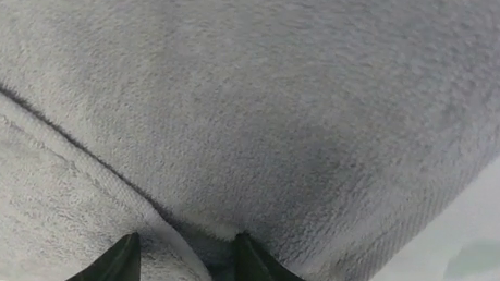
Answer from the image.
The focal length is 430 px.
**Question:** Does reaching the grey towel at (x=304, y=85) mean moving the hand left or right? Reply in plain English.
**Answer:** To reach the grey towel at (x=304, y=85), the hand has to go right.

